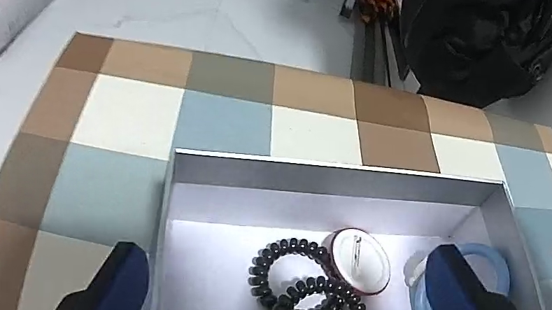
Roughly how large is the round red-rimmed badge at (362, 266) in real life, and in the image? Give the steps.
Actual size ≈ 4.2 cm
Opposite edges: (343, 228), (377, 294)
Size in pixels = √((377 − 343)² + (294 − 228)²) = 74 px
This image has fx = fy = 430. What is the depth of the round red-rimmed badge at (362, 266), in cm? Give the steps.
Depth = focal length × actual size ÷ size in pixels = 430 × 4.2 ÷ 74 = 24.4 cm
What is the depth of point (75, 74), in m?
0.280
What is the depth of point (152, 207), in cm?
23.5
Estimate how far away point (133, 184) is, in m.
0.240
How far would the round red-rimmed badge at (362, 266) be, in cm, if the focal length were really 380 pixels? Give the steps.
Depth = focal length × actual size ÷ size in pixels = 380 × 4.2 ÷ 74 = 21.6 cm
